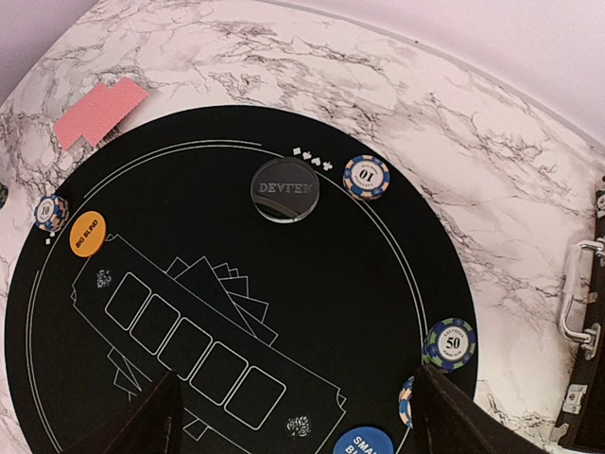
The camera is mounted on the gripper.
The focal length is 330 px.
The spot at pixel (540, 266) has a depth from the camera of 25 cm.
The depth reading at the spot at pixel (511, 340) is 23 cm.
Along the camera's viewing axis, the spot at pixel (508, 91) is 32 cm out.
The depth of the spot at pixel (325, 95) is 33 cm.
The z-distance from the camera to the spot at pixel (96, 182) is 31 cm.
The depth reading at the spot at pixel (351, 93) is 33 cm.
